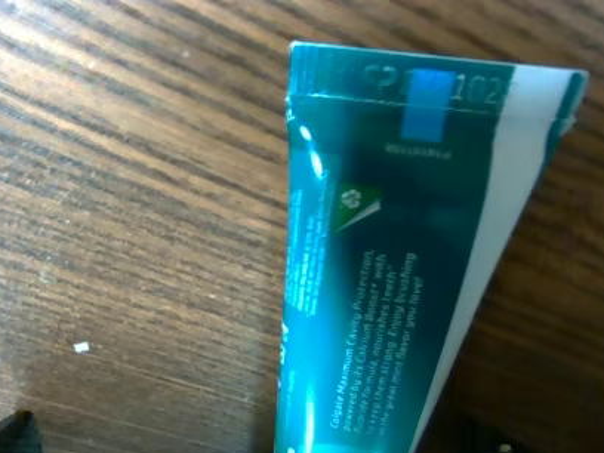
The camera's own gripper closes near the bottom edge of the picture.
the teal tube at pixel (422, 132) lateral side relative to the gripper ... right
